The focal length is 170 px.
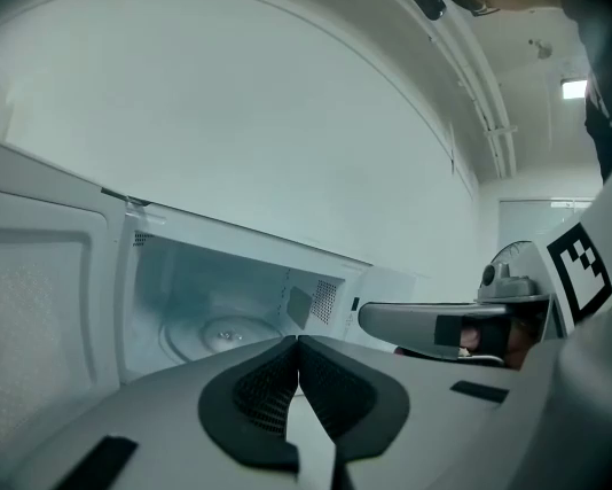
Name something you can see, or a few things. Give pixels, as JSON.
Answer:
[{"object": "round clear glass turntable plate", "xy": [224, 334]}]

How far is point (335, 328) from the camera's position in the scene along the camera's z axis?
0.250m

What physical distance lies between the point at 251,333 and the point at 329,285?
0.660 feet

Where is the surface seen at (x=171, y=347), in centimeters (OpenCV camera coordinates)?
(-21.4, 16.3, 20.3)

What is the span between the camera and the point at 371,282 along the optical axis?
274mm

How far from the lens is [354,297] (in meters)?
0.260

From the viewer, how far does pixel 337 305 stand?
0.837 ft

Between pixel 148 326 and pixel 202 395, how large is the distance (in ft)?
0.917

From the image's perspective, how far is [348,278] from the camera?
256 mm

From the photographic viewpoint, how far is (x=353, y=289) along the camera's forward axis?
0.850 ft

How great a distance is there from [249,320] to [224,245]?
268 millimetres

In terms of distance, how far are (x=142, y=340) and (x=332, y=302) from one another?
0.300 meters

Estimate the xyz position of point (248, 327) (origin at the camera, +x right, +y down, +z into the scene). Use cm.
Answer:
(-12.7, 18.4, 34.6)

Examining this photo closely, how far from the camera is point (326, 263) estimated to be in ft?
0.789

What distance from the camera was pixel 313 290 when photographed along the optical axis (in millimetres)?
317
